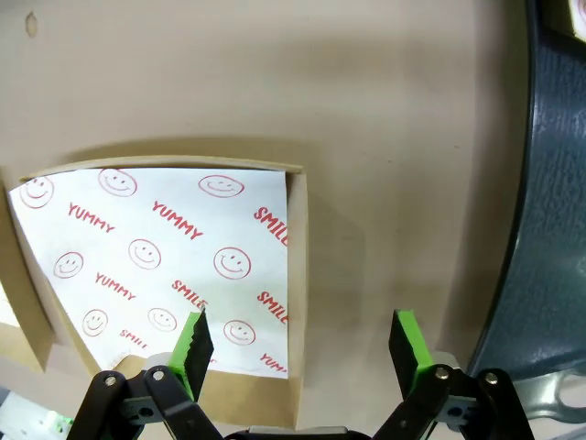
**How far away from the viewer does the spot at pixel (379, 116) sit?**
0.122 m.

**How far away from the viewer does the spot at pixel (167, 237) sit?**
0.147 m.

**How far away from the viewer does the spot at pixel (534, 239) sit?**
0.129 m.

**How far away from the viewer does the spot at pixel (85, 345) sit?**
0.162 m.

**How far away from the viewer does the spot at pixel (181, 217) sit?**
0.141 m.

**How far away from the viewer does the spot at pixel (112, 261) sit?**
0.154 m.

